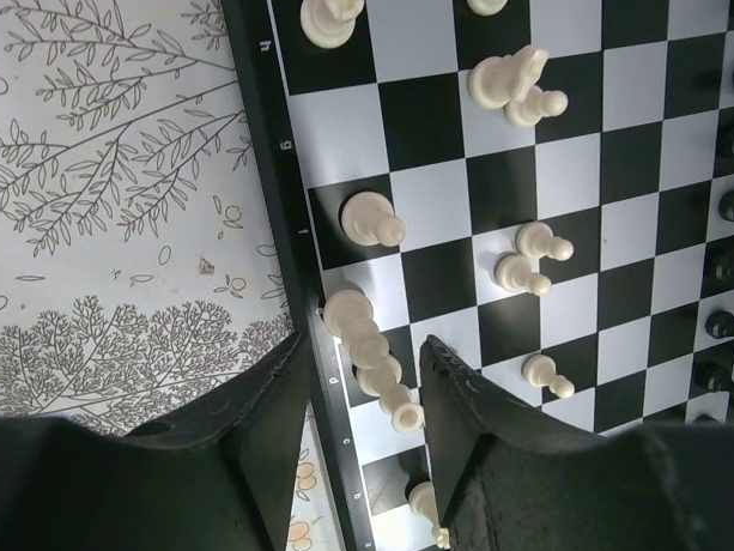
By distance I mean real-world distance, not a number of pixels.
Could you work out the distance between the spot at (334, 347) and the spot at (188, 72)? Around 11.5 cm
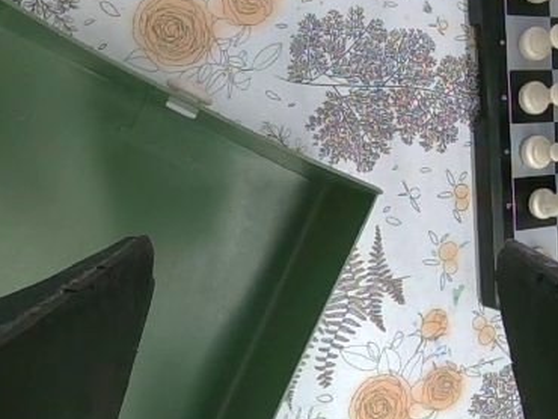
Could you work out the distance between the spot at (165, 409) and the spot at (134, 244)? Around 18.9 cm
